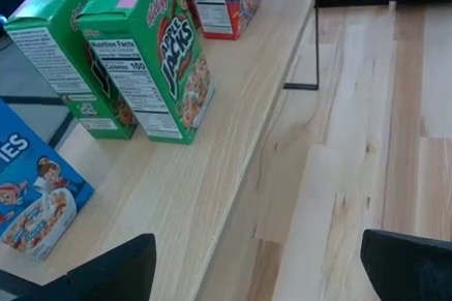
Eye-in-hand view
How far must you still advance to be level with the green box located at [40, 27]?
Roughly 0.154 m
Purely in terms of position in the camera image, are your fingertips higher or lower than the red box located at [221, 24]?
Lower
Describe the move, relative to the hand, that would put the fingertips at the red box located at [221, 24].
0.016 m to the left, then 0.099 m up, then 0.294 m forward
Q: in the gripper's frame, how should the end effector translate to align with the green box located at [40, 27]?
0.138 m to the left, then 0.082 m up
